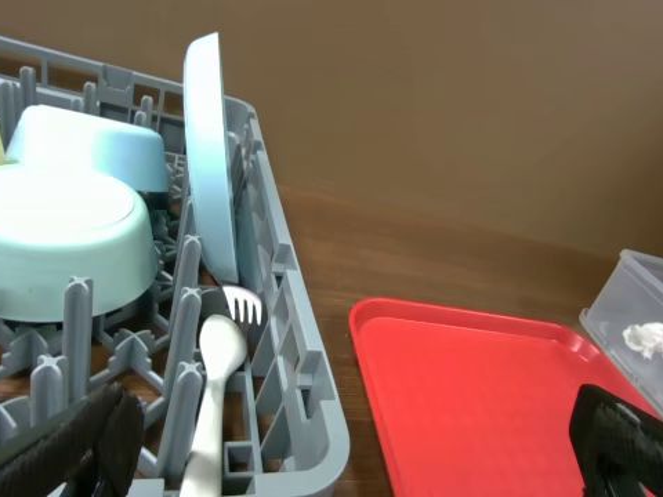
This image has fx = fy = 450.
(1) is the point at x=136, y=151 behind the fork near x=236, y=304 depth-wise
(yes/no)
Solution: Yes
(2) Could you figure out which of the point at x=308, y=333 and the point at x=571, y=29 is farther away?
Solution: The point at x=571, y=29
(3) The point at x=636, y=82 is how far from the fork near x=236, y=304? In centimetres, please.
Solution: 65.7cm
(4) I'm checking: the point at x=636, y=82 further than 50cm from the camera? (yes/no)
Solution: Yes
